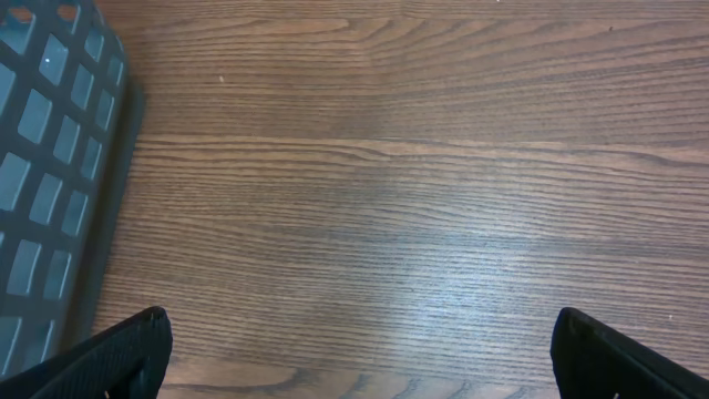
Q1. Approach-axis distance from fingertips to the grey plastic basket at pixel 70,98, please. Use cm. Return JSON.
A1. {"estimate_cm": 13.6}

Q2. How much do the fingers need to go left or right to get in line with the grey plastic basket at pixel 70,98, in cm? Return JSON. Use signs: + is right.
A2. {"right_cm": -16.2}

